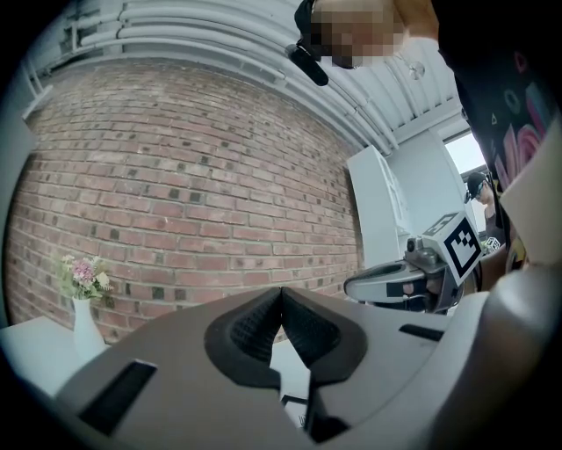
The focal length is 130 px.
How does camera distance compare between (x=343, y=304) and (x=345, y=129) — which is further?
(x=345, y=129)

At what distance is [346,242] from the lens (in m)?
0.910

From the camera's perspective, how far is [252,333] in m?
0.064

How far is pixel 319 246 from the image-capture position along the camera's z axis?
2.466 ft

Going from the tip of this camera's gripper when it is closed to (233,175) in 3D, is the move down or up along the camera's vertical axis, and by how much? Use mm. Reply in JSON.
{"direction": "up", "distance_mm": 271}

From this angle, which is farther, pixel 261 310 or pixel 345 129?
pixel 345 129

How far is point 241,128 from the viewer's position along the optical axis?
2.148 feet

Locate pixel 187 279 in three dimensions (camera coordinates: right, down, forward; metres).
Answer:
(-0.331, 0.202, 0.390)

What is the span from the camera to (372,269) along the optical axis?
19.2 cm

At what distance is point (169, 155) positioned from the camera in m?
0.433

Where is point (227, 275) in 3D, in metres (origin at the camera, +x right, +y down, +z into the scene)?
(-0.205, 0.202, 0.467)

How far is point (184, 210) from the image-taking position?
43.6cm

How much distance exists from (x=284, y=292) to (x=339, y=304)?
43 mm

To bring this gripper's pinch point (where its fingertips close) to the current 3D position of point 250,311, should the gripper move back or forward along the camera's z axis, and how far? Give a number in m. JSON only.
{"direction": "back", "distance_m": 0.045}

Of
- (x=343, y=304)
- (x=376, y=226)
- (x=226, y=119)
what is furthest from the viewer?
(x=376, y=226)

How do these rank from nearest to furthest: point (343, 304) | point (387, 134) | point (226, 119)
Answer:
point (343, 304), point (226, 119), point (387, 134)

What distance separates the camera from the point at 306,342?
0.066 m

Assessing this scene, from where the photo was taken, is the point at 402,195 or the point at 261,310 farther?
the point at 402,195

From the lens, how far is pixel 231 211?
0.532 meters

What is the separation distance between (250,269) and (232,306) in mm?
482

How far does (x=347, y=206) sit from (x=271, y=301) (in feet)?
3.638

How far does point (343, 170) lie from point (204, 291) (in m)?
1.370

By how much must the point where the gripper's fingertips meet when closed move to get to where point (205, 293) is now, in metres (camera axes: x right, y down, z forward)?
(-0.282, 0.202, 0.300)

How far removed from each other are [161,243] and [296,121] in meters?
1.239

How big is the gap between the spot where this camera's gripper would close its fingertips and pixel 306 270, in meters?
0.603

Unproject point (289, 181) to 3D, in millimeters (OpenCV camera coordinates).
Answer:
(45, -238, 746)

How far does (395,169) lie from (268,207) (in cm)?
232.4
